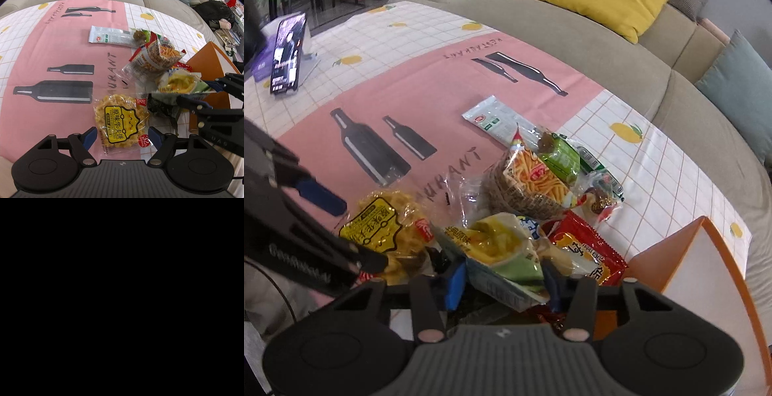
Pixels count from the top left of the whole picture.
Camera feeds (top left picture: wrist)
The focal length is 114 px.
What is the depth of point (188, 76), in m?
0.151
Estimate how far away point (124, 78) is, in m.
0.221
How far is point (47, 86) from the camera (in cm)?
17.8
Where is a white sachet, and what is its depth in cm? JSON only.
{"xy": [110, 36], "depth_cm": 23.6}
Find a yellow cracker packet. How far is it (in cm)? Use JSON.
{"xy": [122, 123], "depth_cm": 16.4}
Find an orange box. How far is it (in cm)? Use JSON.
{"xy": [213, 64], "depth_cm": 18.2}
